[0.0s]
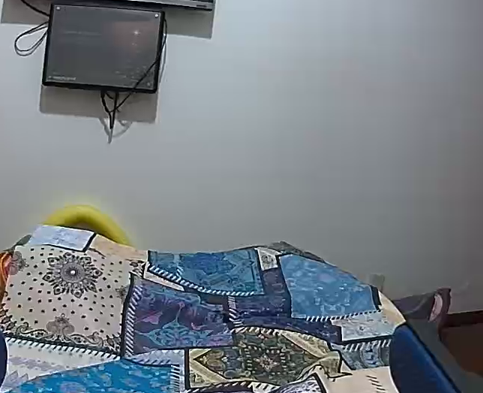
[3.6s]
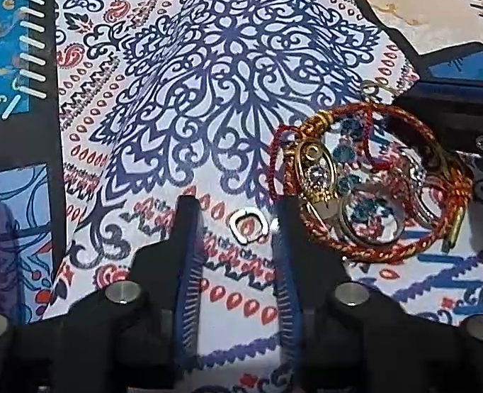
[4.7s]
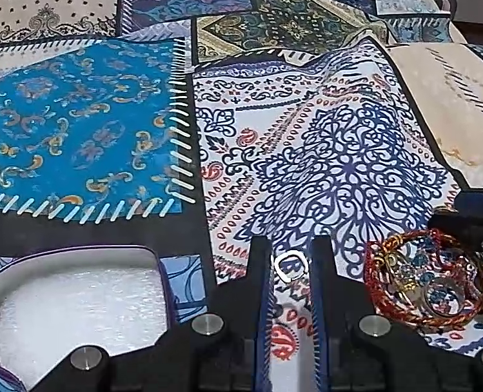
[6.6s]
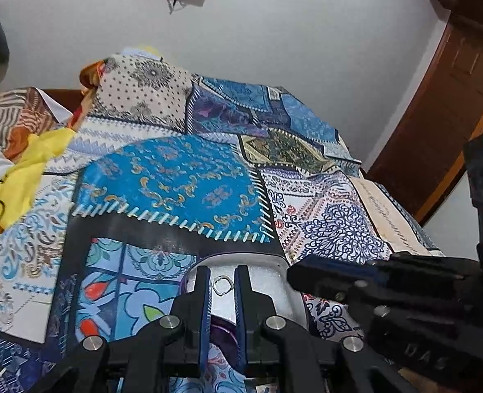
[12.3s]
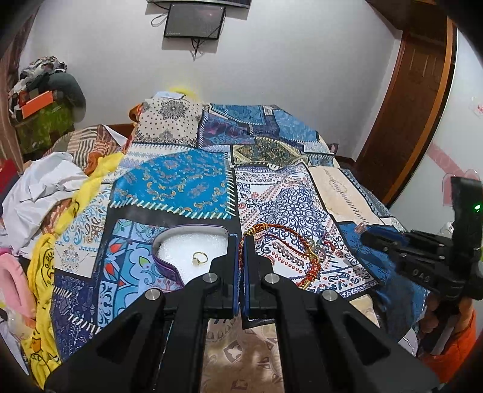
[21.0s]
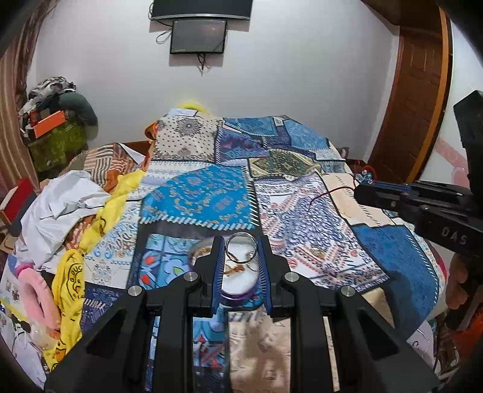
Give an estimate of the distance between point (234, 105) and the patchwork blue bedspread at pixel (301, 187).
1.27 metres.
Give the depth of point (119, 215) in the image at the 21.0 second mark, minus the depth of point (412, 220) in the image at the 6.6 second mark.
-0.08 metres.
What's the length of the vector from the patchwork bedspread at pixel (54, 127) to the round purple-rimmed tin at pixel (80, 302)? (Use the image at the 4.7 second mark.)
0.15 metres.
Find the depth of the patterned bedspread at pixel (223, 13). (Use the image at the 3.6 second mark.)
0.16 metres.
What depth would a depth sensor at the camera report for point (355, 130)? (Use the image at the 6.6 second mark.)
1.99 metres.
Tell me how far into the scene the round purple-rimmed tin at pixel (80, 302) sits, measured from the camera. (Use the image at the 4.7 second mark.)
0.17 metres.
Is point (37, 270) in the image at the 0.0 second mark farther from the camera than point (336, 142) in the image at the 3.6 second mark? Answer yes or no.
Yes.
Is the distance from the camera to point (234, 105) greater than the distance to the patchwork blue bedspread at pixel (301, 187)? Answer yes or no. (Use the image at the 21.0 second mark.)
Yes.
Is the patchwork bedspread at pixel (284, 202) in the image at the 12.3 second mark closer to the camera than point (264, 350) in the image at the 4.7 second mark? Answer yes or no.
No.
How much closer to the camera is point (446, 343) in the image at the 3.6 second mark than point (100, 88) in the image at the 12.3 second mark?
0.91 metres.
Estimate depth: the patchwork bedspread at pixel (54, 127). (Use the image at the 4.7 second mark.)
0.27 metres.
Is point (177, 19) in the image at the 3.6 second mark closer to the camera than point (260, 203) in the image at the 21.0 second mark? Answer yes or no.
Yes.
